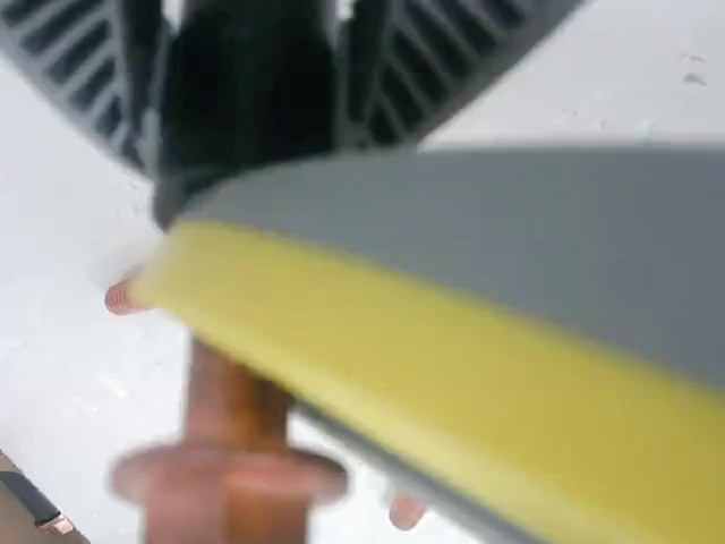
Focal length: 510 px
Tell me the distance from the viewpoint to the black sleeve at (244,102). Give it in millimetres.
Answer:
Maybe 79 millimetres.
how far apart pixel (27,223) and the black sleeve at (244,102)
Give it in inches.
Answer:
About 12.1 inches apart.
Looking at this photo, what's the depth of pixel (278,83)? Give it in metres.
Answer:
Estimated at 0.080 metres.
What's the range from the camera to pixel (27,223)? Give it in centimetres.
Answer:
32.1 centimetres or so.
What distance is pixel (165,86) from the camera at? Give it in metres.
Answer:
Looks like 0.083 metres.
